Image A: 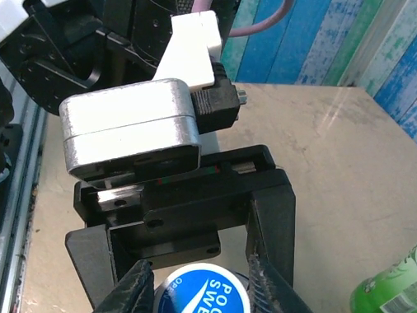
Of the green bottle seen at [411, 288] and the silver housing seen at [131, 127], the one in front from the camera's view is the silver housing.
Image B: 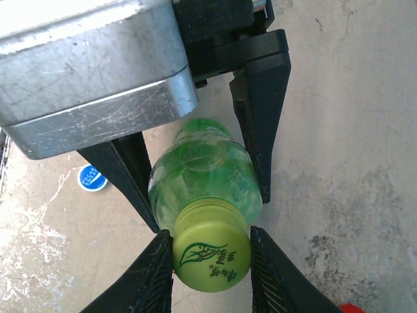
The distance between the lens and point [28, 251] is 0.247 m.
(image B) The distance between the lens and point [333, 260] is 0.374 m.
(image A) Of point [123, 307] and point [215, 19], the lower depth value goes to point [123, 307].
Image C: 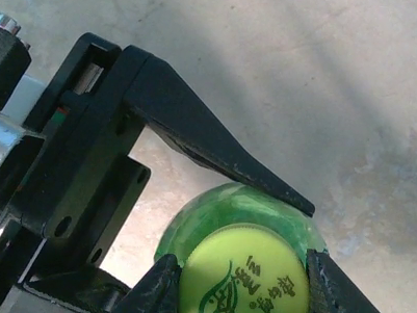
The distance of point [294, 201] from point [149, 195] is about 0.196 m.
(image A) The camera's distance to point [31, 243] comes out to 0.364 m.
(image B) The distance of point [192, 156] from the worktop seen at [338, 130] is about 0.341 m.
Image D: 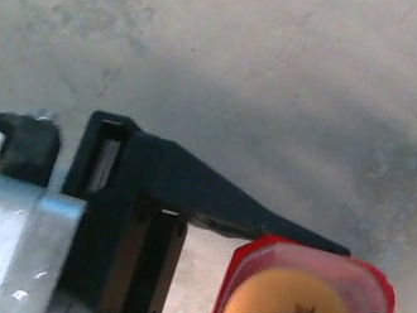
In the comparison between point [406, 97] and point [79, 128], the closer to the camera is point [406, 97].
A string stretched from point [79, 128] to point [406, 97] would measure 0.254 m.
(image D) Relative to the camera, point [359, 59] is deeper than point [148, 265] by 0.159 m.
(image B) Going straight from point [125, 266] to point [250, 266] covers 0.225 m.
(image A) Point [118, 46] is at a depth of 0.181 m.
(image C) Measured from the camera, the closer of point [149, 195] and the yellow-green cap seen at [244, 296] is the yellow-green cap seen at [244, 296].
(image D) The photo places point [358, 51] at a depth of 0.370 m.
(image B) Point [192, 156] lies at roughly 0.129 m from the camera.
